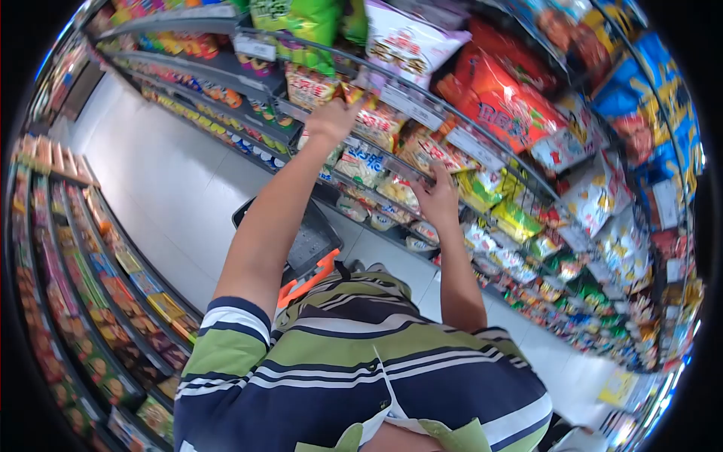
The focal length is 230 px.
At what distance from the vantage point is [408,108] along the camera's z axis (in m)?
0.314

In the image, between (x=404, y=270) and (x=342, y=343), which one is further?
(x=404, y=270)

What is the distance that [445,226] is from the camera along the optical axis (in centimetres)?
43.2

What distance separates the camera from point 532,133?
23.8 centimetres

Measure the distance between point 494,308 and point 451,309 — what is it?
1.599m

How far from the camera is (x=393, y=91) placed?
295 mm

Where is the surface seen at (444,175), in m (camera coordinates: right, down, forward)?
(0.177, -0.110, 0.463)

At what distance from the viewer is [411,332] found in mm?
285

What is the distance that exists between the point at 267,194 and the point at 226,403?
10.77 inches

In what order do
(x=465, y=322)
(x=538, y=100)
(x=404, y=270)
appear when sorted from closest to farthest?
(x=538, y=100), (x=465, y=322), (x=404, y=270)

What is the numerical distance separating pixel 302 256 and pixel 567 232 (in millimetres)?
1422

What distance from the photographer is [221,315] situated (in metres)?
0.202

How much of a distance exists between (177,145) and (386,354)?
92.34 inches

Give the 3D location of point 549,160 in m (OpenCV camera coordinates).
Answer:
(0.382, -0.137, 0.337)

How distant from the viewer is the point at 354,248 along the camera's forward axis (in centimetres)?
155.1

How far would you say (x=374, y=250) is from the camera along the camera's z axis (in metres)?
1.586

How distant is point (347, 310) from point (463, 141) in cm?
33.6

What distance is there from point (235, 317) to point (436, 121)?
14.48 inches

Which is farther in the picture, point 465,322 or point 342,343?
point 465,322

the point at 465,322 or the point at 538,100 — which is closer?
the point at 538,100

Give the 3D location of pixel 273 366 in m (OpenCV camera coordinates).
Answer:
(-0.090, 0.143, 0.196)

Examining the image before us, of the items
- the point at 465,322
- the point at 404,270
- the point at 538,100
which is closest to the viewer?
the point at 538,100

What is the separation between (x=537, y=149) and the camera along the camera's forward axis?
0.339m
